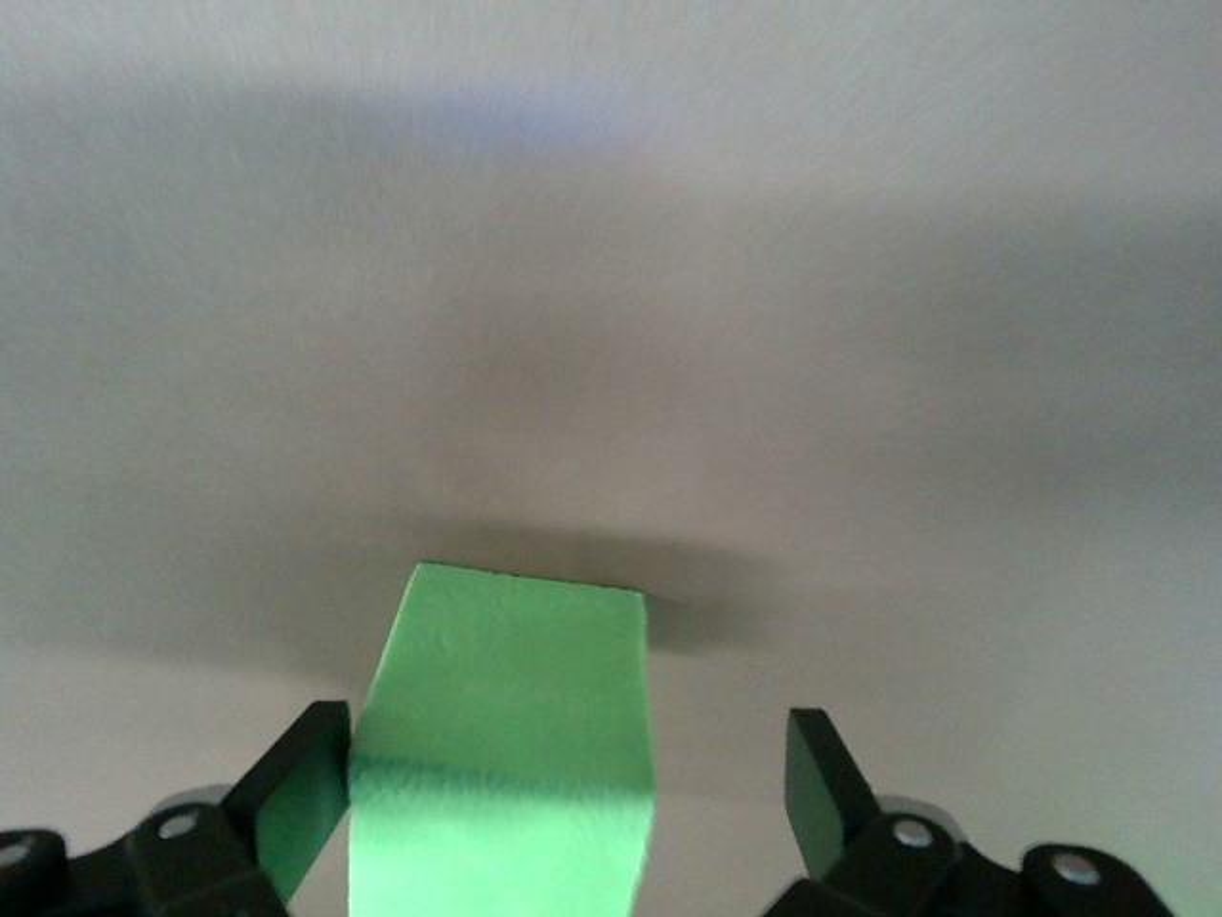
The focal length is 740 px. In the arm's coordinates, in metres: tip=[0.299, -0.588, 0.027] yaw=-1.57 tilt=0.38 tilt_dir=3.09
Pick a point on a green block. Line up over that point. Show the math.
Green block: pixel (508, 746)
Spot straight below the gripper: (570, 746)
Gap right in the image ≈ -0.010 m
Gap up in the image ≈ 0.021 m
Image right, in the arm's axes = (cos(yaw), sin(yaw)) = (cos(-1.57), sin(-1.57)) = (0.001, -1.000)
Image up, in the arm's axes = (-sin(yaw), cos(yaw)) = (1.000, 0.001)
Move = gap right × image right + gap up × image up = -0.010 × (0.001, -1.000) + 0.021 × (1.000, 0.001) = (0.021, 0.010) m
New position = tip + move = (0.299, -0.588) + (0.021, 0.010) = (0.320, -0.578) m
Distance to move = √(0.021² + 0.010²) = 0.023 m
Lined up before moving (within 0.02 m)? 0.023 ≥ 0.02, so no
